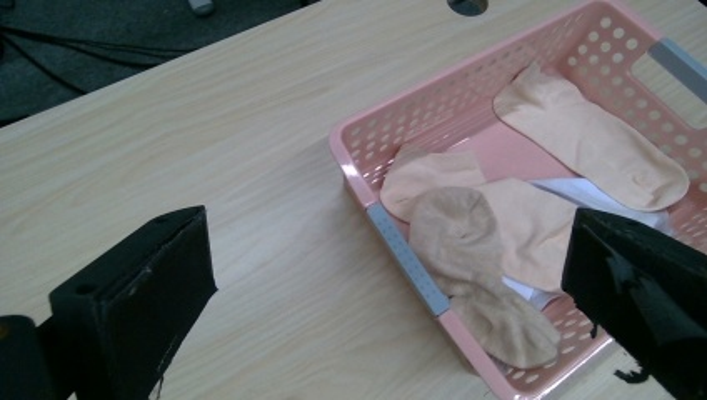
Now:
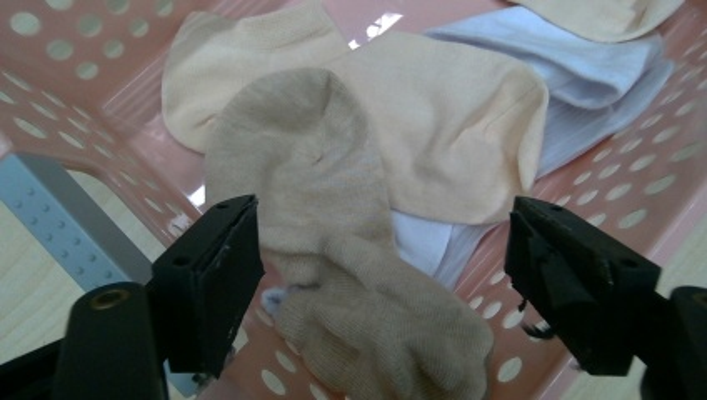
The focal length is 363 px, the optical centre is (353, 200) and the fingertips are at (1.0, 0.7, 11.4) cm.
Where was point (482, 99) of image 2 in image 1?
[560, 225]
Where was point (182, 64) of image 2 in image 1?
[398, 169]
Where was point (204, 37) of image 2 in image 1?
[411, 158]
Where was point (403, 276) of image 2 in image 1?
[519, 297]
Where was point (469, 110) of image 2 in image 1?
[552, 229]
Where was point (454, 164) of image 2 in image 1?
[540, 255]
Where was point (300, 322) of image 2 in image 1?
[462, 311]
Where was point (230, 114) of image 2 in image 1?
[425, 202]
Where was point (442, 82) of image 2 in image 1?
[539, 211]
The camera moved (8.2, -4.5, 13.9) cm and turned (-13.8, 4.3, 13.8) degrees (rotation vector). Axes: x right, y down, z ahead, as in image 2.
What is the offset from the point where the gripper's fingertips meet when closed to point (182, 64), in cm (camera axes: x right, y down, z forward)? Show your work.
Same point in image 1: (398, 169)
Lens distortion: small
With the camera's turn undone = (398, 169) rotated by (13.8, -4.3, -13.8) degrees = (352, 71)
Parallax in x = 352 - 182 = 170 px
Pixels from centre = 352 - 353 = -1 px
Depth = (focal length * move right - pixels from centre * move ahead) / parallax = (363 * 8.2 - (-1) * 13.9) / 170 = (2976.6 - (-13.9)) / 170 = 2990.5 / 170 = 17.6 cm
Right of the camera ~ -8.4 cm
Down from the camera ~ -6.7 cm
From the fingertips = (right, down, depth) - fingertips = (-8.4, -6.7, 17.6) - (1.0, 0.7, 11.4) = (-9.4, -7.4, 6.2) cm
Between the fingers? no
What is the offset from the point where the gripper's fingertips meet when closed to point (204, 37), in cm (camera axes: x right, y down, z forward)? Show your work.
Same point in image 1: (411, 158)
Lens distortion: small
With the camera's turn undone = (411, 158) rotated by (13.8, -4.3, -13.8) degrees = (363, 56)
Parallax in x = 363 - 204 = 159 px
Pixels from centre = 363 - 353 = 10 px
Depth = (focal length * move right - pixels from centre * move ahead) / parallax = (363 * 8.2 - 10 * 13.9) / 159 = (2976.6 - 139) / 159 = 2837.6 / 159 = 17.8 cm
Right of the camera = (x - centre x) * depth / focal length = (204 - 353) * 17.8 / 363 = -7.3 cm
Down from the camera = (y - centre y) * depth / focal length = (37 - 200) * 17.8 / 363 = -8.0 cm
From the fingertips = (right, down, depth) - fingertips = (-7.3, -8.0, 17.8) - (1.0, 0.7, 11.4) = (-8.3, -8.7, 6.4) cm
Between the fingers? no
